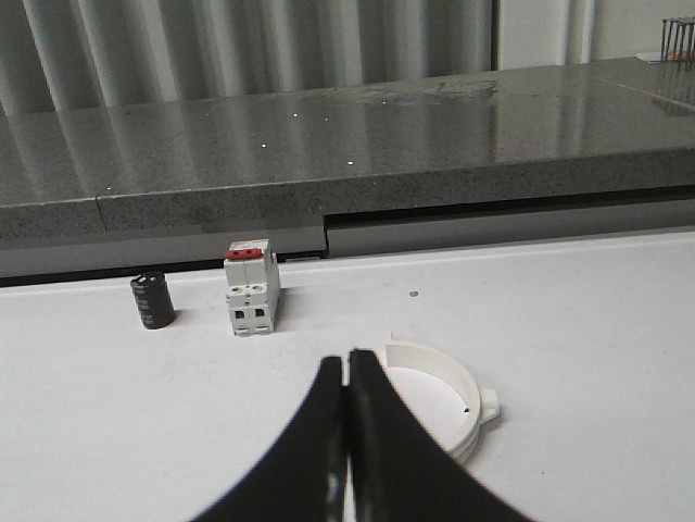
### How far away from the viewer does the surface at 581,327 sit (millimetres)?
approx. 442 mm

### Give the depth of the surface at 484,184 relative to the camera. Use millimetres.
approx. 555 mm

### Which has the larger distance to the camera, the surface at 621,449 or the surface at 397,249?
the surface at 397,249

